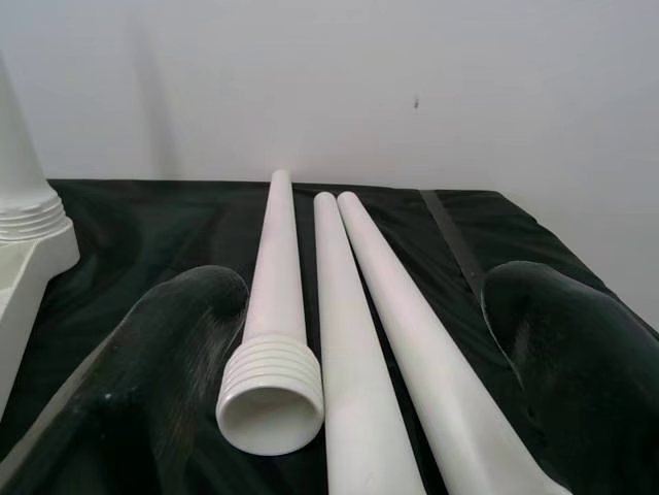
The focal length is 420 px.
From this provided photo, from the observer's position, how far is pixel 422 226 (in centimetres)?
48.6

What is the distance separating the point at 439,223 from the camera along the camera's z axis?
49.2 centimetres

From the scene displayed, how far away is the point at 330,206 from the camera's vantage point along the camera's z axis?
0.47m

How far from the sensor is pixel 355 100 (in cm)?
50.4

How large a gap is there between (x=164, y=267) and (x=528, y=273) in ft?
1.19

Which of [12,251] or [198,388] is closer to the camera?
[198,388]

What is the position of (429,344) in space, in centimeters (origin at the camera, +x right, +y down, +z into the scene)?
(5.7, 5.9, 23.8)

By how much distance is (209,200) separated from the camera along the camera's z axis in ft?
1.70

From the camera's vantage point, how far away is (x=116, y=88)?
0.50 meters

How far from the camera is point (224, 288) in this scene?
0.286 ft

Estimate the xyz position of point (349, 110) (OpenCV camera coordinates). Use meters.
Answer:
(0.024, -0.160, 0.509)

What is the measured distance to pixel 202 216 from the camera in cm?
48.4

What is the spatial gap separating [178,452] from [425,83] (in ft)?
1.65

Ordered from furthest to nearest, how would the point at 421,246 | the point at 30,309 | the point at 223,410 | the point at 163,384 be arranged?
the point at 421,246 > the point at 30,309 > the point at 223,410 > the point at 163,384

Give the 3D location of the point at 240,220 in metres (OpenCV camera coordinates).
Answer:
(-0.103, -0.025, 0.481)

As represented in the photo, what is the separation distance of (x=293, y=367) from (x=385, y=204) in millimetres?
339

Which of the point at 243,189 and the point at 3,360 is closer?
the point at 3,360

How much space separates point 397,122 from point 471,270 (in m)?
0.21

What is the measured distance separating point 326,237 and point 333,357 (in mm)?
165

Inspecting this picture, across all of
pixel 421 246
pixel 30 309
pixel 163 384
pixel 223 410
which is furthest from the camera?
pixel 421 246

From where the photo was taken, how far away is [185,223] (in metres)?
0.47

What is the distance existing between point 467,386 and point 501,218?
350 mm

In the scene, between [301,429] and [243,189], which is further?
[243,189]
